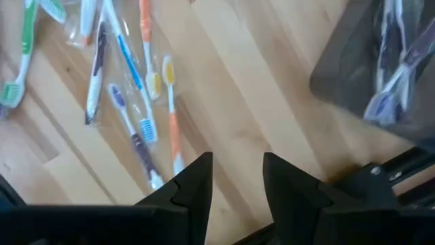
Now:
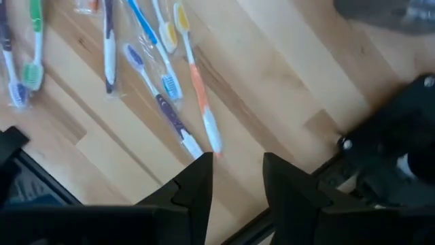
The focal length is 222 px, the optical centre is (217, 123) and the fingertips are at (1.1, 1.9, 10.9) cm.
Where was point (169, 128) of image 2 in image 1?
[140, 166]
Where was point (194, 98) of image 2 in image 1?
[168, 144]
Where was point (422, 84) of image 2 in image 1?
[370, 171]
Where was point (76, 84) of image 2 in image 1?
[56, 109]
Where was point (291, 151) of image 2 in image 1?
[249, 202]
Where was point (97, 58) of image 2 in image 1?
[81, 88]
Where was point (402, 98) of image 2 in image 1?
[354, 177]
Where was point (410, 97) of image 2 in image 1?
[359, 180]
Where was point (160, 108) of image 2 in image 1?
[134, 147]
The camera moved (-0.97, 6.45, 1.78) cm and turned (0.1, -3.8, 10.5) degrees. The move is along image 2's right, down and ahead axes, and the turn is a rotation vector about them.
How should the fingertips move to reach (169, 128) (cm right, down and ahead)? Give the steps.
Same point in image 1: (140, 166)
Lens distortion: small
Corrected for the turn = (140, 166) rotated by (-0.1, 3.8, -10.5) degrees = (165, 177)
Parallax in y = 177 - 128 = 49 px
Pixels from centre = 177 - 123 = 54 px
Depth = (focal length * move down - pixels from centre * move ahead) / parallax = (222 * 6.45 - 54 * 1.78) / 49 = (1431.9 - 96.12) / 49 = 1335.78 / 49 = 27.3 cm
Right of the camera = (x - centre x) * depth / focal length = (169 - 217) * 27.3 / 222 = -5.9 cm
Down from the camera = (y - centre y) * depth / focal length = (128 - 123) * 27.3 / 222 = 0.6 cm
Offset = (right, down, depth) - fingertips = (-5.9, 0.6, 27.3) - (1.1, 1.9, 10.9) = (-7.0, -1.3, 16.4) cm
Between the fingers? no
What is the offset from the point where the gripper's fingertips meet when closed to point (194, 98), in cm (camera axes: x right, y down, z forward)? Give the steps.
Same point in image 1: (168, 144)
Lens distortion: small
Corrected for the turn = (168, 144) rotated by (-0.1, 3.8, -10.5) degrees = (188, 151)
Parallax in y = 151 - 98 = 53 px
Pixels from centre = 151 - 123 = 28 px
Depth = (focal length * move down - pixels from centre * move ahead) / parallax = (222 * 6.45 - 28 * 1.78) / 53 = (1431.9 - 49.84) / 53 = 1382.06 / 53 = 26.1 cm
Right of the camera = (x - centre x) * depth / focal length = (194 - 217) * 26.1 / 222 = -2.7 cm
Down from the camera = (y - centre y) * depth / focal length = (98 - 123) * 26.1 / 222 = -2.9 cm
Offset = (right, down, depth) - fingertips = (-2.7, -2.9, 26.1) - (1.1, 1.9, 10.9) = (-3.8, -4.8, 15.2) cm
Between the fingers? no
